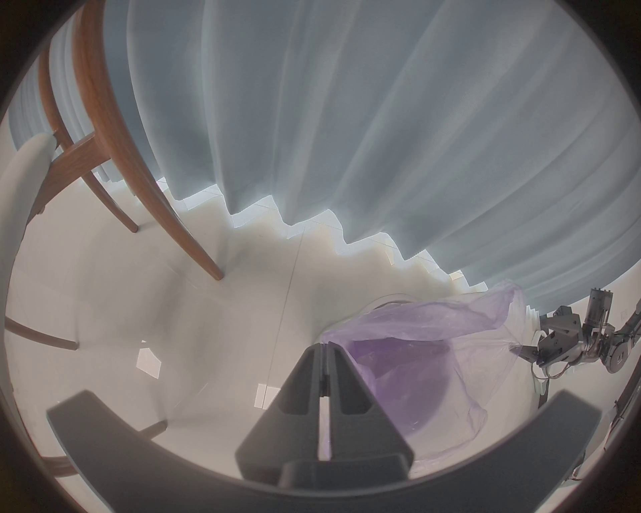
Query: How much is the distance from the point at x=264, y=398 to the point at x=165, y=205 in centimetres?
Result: 42.8 cm
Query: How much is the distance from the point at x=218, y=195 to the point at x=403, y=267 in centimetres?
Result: 68.7 cm
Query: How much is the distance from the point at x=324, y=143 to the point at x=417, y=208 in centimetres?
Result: 32.7 cm
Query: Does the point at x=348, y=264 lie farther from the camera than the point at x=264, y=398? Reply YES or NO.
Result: YES
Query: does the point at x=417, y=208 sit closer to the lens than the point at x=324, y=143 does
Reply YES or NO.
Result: NO
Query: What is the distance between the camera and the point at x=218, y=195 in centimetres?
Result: 50.8 cm
